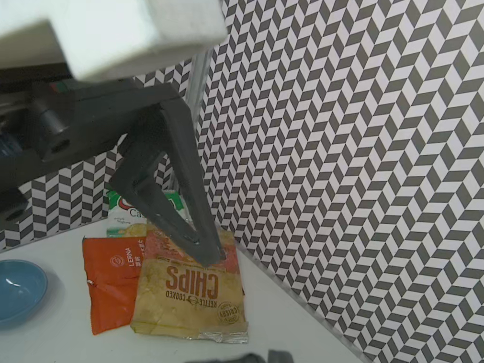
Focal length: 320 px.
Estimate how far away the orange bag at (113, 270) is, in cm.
62.9
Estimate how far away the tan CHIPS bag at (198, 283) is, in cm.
64.0
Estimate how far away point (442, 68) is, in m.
0.477
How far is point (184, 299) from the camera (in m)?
0.602
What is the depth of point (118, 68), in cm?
6.4
